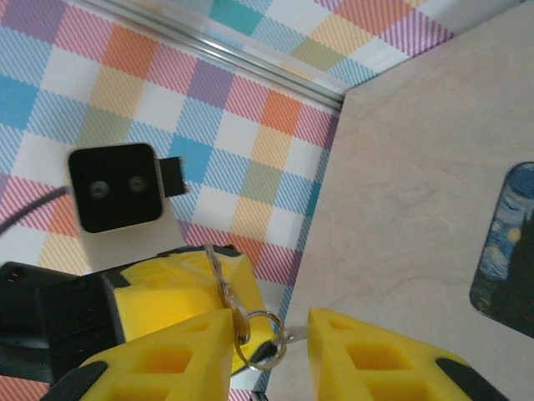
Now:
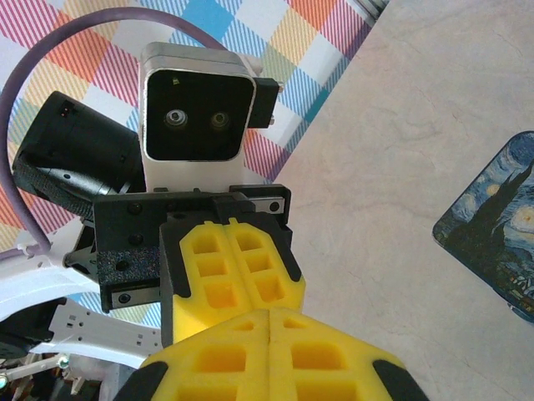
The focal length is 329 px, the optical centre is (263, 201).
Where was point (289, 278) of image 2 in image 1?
moved
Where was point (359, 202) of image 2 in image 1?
[384, 285]
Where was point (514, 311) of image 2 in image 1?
out of view
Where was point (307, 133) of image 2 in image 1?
[312, 228]
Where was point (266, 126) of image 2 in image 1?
moved
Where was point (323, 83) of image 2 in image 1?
[313, 177]
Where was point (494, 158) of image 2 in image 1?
[499, 200]
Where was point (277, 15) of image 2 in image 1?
[251, 134]
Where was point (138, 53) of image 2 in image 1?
hidden
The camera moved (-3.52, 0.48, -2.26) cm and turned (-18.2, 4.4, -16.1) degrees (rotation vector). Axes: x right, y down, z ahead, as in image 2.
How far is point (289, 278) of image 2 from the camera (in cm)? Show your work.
In image 1: it moved, so can't triangulate
Depth by eye ~ 12.5 cm
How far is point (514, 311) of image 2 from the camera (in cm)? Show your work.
In image 1: out of view, so can't triangulate
Depth by eye ~ 30.7 cm
